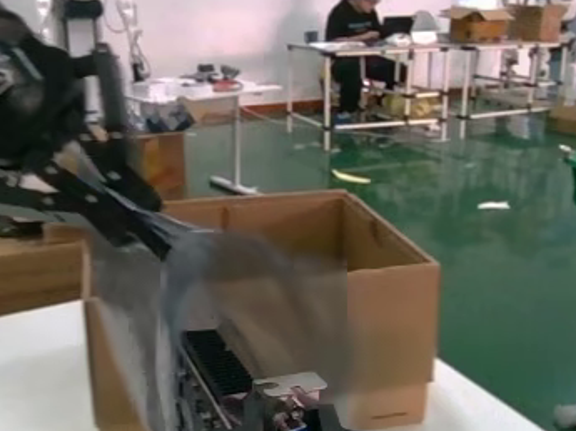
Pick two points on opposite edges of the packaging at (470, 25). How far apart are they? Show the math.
Real size ≈ 41.6 cm
Opposite edges: (449, 25), (510, 25)
Size in the image = 510 - 449 = 61 px
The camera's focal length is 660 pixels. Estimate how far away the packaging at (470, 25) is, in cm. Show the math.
Depth = focal length * real size / size in the image = 660 * 41.6 / 61 = 450.1 cm
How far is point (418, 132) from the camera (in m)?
5.139
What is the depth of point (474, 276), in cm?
268.2
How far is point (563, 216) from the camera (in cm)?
332.1
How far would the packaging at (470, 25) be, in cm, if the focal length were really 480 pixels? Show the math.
Depth = focal length * real size / size in the image = 480 * 41.6 / 61 = 327.3 cm
